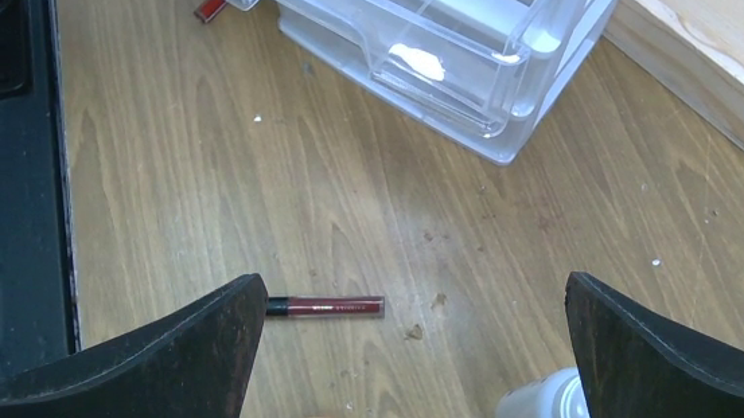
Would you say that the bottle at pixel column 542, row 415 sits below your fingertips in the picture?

Yes.

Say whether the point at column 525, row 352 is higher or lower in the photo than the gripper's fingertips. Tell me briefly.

In the photo, the point at column 525, row 352 appears lower than the gripper's fingertips.

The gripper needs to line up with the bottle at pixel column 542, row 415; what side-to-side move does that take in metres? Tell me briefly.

Estimate: 0.054 metres to the right.

